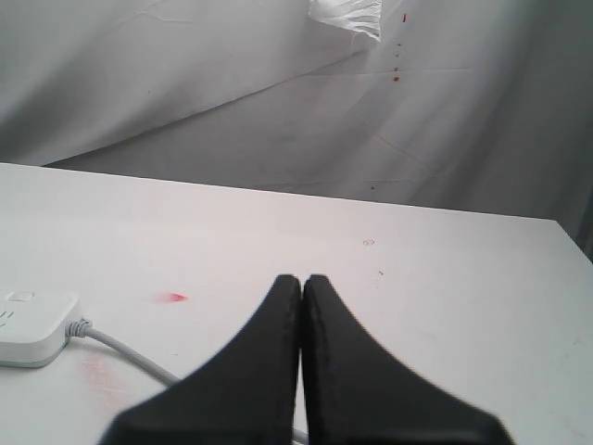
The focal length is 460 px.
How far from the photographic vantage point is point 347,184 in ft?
3.597

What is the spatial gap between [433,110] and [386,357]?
1013 mm

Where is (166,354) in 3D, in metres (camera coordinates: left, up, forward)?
(0.113, -0.134, 0.400)

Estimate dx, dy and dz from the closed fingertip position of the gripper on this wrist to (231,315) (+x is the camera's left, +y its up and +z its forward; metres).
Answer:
(0.065, -0.080, 0.332)

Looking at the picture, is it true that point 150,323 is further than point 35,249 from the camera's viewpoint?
No

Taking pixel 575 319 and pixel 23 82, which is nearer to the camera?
pixel 575 319

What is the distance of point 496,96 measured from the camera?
1.008 m

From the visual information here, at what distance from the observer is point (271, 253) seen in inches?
22.18

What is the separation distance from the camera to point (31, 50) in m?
0.990

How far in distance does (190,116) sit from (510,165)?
74.8 cm

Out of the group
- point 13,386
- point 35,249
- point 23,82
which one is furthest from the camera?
point 23,82

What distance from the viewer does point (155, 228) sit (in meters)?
0.603

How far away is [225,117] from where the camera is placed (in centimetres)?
104.0

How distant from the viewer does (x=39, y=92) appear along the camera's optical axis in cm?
103.0

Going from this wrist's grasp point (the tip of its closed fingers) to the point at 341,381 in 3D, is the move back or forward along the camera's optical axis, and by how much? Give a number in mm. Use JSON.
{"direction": "back", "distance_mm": 52}

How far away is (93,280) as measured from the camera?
1.611ft

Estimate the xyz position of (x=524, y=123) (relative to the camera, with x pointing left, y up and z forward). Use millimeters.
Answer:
(-513, 173, 1033)

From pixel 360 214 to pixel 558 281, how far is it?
0.862 ft

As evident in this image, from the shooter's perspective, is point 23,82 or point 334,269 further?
point 23,82

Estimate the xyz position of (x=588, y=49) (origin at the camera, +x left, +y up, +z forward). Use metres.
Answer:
(-0.616, 0.318, 0.967)

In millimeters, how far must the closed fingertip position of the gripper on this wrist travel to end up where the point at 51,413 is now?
308

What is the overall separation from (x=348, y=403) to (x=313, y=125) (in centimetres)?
100.0

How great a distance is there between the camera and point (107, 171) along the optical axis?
1114 mm

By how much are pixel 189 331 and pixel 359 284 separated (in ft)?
0.636

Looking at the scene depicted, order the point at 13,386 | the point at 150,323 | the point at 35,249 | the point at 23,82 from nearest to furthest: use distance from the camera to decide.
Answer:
1. the point at 13,386
2. the point at 150,323
3. the point at 35,249
4. the point at 23,82

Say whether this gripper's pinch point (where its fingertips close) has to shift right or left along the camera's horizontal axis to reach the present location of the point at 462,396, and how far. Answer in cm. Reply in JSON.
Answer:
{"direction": "right", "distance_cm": 13.6}

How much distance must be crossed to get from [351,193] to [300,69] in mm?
315
